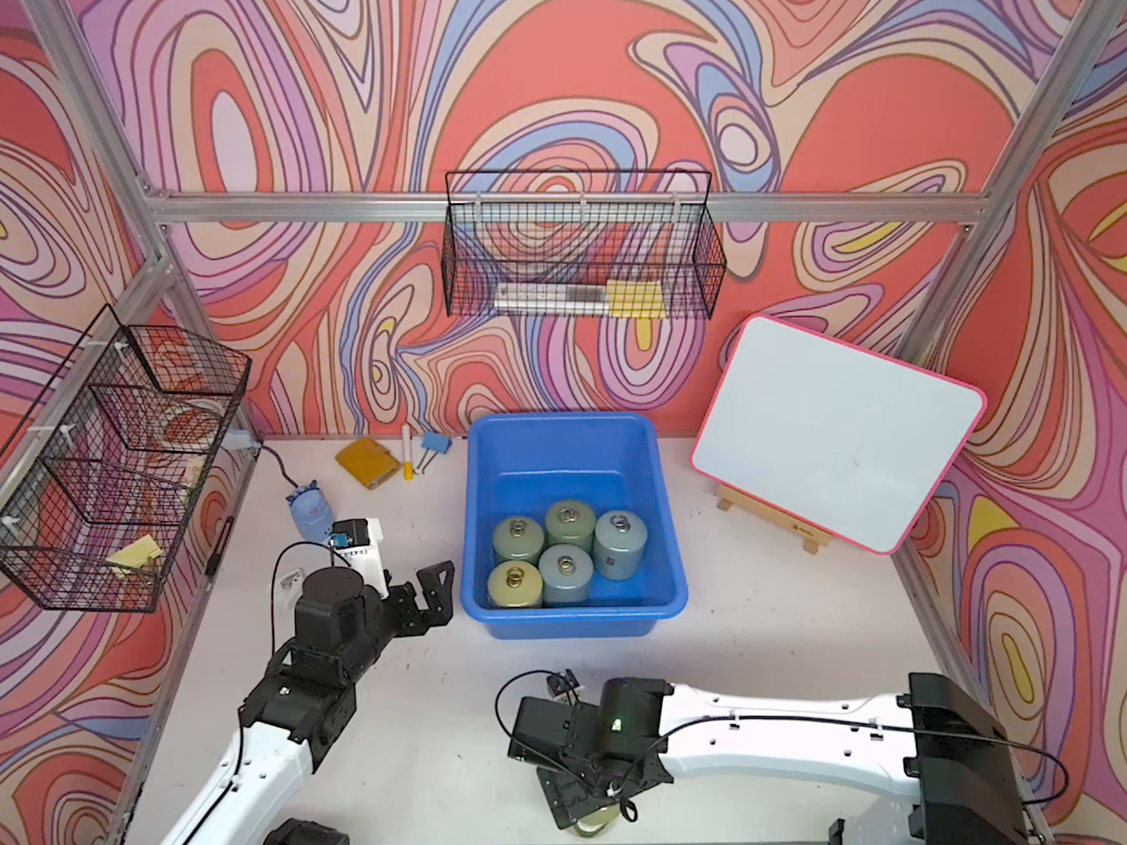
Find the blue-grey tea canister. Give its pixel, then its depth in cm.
(566, 571), 92.7 cm
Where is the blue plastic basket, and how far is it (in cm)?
(517, 465), 114.8 cm
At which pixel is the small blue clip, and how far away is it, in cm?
(433, 442), 121.4 cm
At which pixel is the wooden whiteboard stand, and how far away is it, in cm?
(728, 498), 108.0 cm
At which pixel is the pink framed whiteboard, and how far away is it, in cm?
(853, 459), 97.4 cm
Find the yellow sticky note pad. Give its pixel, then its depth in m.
(370, 464), 1.175 m
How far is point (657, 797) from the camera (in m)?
0.823
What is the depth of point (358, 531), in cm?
68.8
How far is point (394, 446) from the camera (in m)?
1.215
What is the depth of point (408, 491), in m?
1.157
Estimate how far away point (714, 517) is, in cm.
111.1
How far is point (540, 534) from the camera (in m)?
0.982
